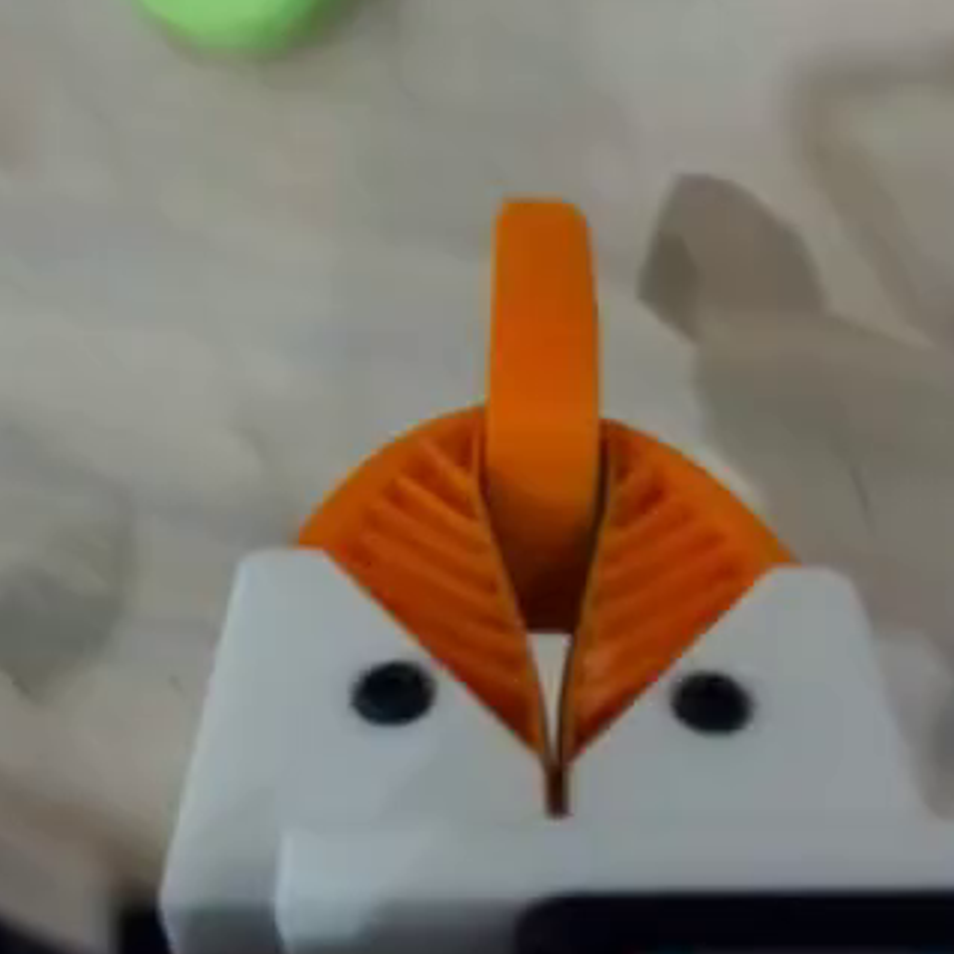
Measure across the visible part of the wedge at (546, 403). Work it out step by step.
True size ≈ 1.8 cm
Opposite edges: (485, 403), (596, 403)
Size in the image = 596 - 485 = 111 px
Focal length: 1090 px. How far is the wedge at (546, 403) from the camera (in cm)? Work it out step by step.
Depth = focal length · true size / size in the image = 1090 · 1.8 / 111 = 17.7 cm
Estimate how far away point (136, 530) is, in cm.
40.8
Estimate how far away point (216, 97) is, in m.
0.36
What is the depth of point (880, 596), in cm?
32.4
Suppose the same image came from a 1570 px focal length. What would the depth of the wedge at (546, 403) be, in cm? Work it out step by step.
Depth = focal length · true size / size in the image = 1570 · 1.8 / 111 = 25.5 cm
